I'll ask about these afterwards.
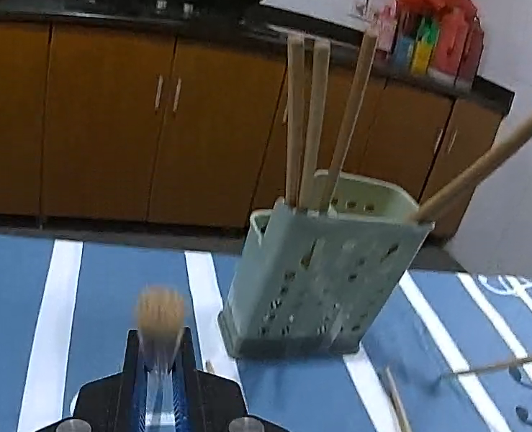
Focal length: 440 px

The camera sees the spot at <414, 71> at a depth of 1.90m.
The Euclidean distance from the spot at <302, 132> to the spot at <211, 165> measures 1.31m.
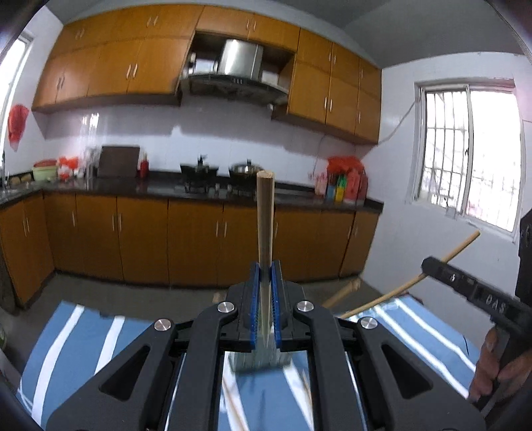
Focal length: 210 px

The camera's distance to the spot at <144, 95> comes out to 1.20m.
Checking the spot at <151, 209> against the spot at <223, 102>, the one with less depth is the spot at <151, 209>.
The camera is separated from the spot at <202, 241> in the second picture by 1.39m.
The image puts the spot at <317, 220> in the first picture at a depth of 0.28m.
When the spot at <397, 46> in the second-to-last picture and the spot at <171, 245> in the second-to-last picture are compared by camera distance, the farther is the spot at <397, 46> in the second-to-last picture.
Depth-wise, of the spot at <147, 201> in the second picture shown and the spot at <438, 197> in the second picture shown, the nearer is the spot at <147, 201> in the second picture shown.
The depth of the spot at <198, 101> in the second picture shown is 1.60m.
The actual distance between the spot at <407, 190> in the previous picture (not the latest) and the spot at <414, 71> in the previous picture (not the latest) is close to 0.54m.
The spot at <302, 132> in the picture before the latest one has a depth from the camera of 0.24m.
